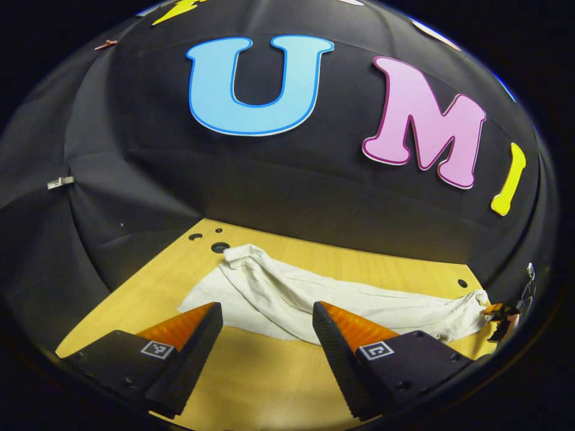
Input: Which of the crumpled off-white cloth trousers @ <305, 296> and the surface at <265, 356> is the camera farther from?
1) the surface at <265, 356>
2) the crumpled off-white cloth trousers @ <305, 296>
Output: 2
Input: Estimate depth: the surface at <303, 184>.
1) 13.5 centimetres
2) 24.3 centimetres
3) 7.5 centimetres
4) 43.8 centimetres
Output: 4
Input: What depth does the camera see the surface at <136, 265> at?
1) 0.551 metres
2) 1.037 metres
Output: 1
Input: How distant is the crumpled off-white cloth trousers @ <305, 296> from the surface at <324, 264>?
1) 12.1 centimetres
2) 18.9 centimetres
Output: 2
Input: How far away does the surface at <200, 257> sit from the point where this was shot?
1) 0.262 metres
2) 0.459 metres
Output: 2
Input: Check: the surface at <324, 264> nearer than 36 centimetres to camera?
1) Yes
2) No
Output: 2
